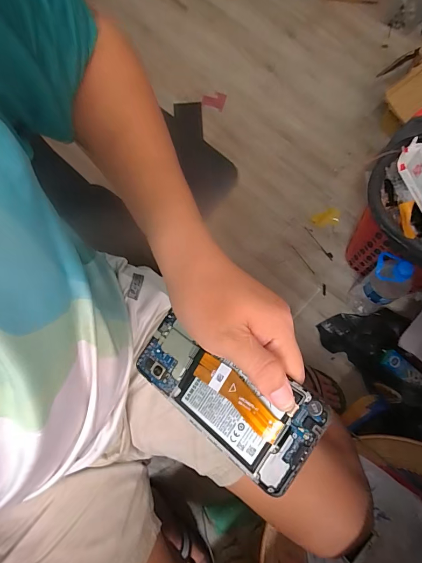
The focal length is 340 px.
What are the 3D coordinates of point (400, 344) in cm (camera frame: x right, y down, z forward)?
(48.7, 16.3, 81.5)

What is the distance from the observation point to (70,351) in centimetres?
29.1

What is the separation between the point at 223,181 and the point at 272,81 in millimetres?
360

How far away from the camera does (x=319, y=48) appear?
3.698 ft

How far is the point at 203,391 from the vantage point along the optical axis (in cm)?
26.1

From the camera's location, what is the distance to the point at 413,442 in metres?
0.572

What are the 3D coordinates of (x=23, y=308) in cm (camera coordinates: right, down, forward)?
(-11.5, 1.8, 21.8)

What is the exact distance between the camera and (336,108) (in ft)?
3.532

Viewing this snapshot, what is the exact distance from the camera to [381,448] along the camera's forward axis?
1.949 ft

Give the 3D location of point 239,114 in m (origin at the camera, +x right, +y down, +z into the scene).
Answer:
(0.098, -0.542, 1.136)

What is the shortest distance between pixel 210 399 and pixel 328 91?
45.40 inches

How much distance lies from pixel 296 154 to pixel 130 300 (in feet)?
2.757

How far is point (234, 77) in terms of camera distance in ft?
3.882

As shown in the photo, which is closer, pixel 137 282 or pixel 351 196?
pixel 137 282

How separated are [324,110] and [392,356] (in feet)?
2.588

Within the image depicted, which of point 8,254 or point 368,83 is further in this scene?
point 368,83

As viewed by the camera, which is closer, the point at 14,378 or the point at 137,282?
the point at 14,378

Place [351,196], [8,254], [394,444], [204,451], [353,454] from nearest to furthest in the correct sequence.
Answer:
1. [8,254]
2. [204,451]
3. [353,454]
4. [394,444]
5. [351,196]

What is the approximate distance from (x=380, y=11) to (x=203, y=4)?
62.8 centimetres

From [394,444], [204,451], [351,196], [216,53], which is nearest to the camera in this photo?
[204,451]

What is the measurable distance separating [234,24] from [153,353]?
136.4cm

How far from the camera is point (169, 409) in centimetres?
41.1

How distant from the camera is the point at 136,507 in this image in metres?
0.440
